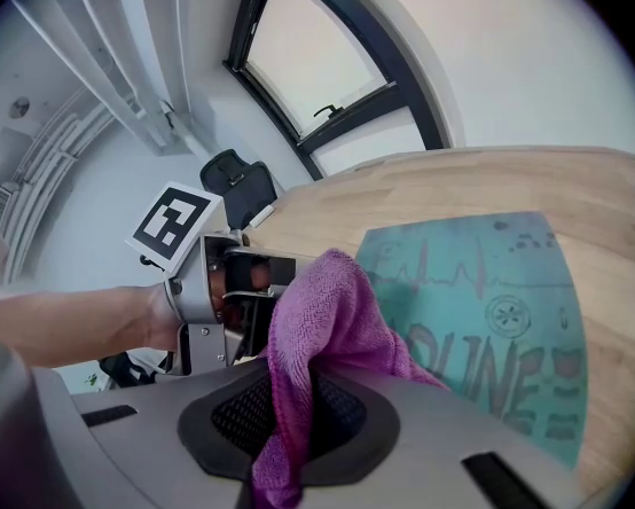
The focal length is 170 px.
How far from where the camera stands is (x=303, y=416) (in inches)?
2.76

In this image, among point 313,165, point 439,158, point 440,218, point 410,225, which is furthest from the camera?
point 313,165

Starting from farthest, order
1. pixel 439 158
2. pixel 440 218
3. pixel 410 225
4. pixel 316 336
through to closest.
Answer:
pixel 439 158, pixel 440 218, pixel 410 225, pixel 316 336

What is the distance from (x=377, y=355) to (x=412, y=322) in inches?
1.24

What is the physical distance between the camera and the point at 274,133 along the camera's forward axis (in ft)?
3.55

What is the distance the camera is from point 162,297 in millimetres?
98

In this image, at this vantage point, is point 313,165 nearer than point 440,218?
No

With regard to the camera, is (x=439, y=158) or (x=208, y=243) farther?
(x=439, y=158)

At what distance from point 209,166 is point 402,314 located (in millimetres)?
1134

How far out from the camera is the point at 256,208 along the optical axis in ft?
3.69

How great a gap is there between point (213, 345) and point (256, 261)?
0.220 ft

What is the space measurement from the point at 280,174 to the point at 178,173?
1.41 meters

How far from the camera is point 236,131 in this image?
0.98 meters

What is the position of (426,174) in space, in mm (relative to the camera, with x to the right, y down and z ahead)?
(201, -147, 288)

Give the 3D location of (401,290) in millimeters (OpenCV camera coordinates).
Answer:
(64, 26, 125)

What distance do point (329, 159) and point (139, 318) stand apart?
49.82 inches

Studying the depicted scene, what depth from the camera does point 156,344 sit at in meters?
0.10

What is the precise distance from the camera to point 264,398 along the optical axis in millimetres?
69

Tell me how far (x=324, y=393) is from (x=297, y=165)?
1364mm

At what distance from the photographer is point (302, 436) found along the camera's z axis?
66mm

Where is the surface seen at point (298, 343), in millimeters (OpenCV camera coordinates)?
(-8, 43, 76)

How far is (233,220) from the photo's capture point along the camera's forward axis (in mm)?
1014

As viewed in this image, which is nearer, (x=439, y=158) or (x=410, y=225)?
(x=410, y=225)
